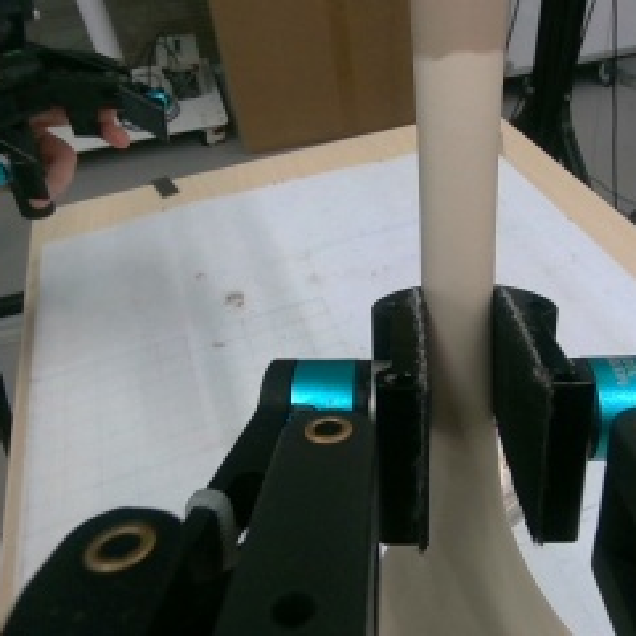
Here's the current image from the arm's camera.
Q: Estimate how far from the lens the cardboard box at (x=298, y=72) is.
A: The cardboard box at (x=298, y=72) appears at a camera distance of 76.8 in.
